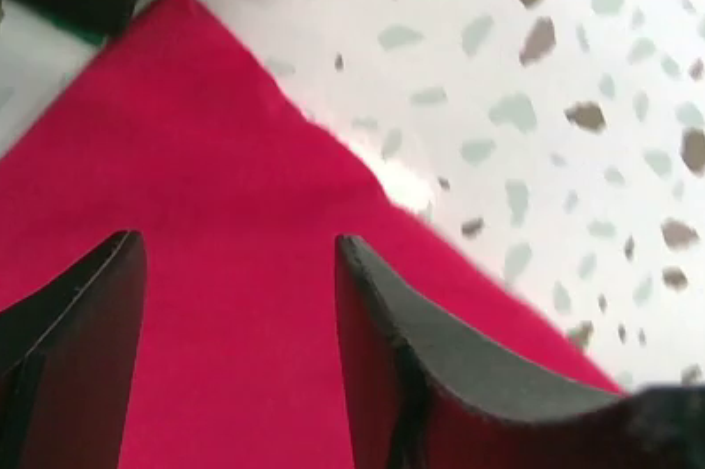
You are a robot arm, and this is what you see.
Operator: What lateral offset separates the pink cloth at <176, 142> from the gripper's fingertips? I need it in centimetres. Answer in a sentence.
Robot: The arm's lateral step to align the jaws with the pink cloth at <176, 142> is 2.5 cm left.
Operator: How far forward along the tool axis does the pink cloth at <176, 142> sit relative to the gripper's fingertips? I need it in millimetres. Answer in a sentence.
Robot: Measured along the approach axis, the fingertips are short of the pink cloth at <176, 142> by 75 mm.
